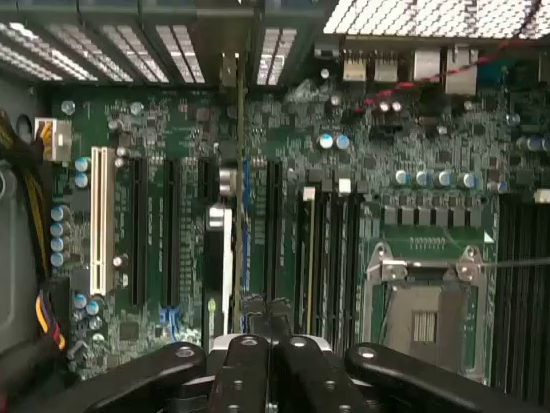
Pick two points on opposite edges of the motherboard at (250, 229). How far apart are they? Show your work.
True size ≈ 27.4 cm
Opposite edges: (51, 227), (504, 232)
Size in pixels = √((504 - 51)² + (232 - 227)²) = 453 px
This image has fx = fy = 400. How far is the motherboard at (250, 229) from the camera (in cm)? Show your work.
Distance = focal length · true size / size in pixels = 400 · 27.4 / 453 = 24.2 cm
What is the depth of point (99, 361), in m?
0.241
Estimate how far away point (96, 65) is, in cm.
19.2
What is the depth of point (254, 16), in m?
0.131
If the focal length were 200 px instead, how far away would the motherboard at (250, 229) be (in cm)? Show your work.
Distance = focal length · true size / size in pixels = 200 · 27.4 / 453 = 12.1 cm
